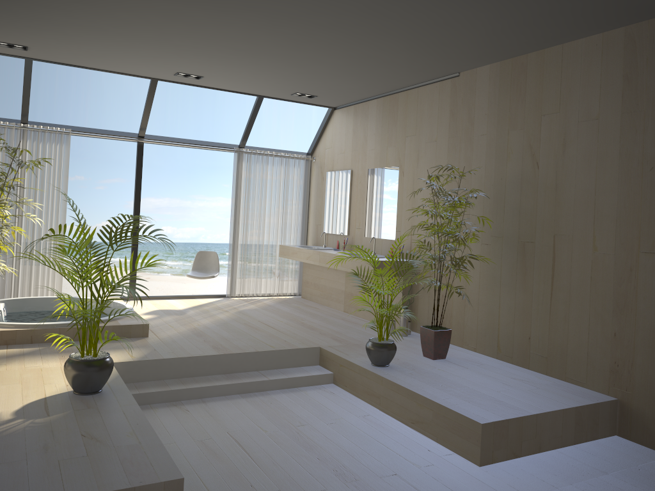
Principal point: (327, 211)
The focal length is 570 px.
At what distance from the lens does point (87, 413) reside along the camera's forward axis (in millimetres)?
3281

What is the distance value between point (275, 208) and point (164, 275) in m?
10.4

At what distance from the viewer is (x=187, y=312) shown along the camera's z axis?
6.67 m

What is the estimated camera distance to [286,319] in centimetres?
656

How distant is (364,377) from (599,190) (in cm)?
235

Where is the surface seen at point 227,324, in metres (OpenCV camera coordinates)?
(-1.08, 1.21, 6.08)

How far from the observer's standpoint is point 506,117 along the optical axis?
5.20 meters

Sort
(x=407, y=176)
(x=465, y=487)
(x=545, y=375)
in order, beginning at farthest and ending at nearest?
1. (x=407, y=176)
2. (x=545, y=375)
3. (x=465, y=487)

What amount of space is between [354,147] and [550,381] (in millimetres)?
3974

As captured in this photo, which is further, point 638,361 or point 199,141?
point 199,141

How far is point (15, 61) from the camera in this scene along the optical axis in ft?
50.7

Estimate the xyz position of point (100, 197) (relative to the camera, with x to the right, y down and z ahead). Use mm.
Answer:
(-6702, -404, 16734)

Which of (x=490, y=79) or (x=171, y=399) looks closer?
(x=171, y=399)

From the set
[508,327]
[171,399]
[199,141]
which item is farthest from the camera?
[199,141]

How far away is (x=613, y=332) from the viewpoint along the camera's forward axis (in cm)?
419

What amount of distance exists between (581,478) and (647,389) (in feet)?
3.22

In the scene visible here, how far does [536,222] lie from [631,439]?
1.78 m

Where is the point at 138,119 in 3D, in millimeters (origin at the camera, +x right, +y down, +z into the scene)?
(-5725, -2798, 17151)

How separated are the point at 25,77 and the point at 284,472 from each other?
5255 mm

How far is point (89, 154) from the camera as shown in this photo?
16.6m

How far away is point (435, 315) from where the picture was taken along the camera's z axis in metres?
5.91

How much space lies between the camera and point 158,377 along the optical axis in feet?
14.9

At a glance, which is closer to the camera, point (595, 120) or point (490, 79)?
point (595, 120)
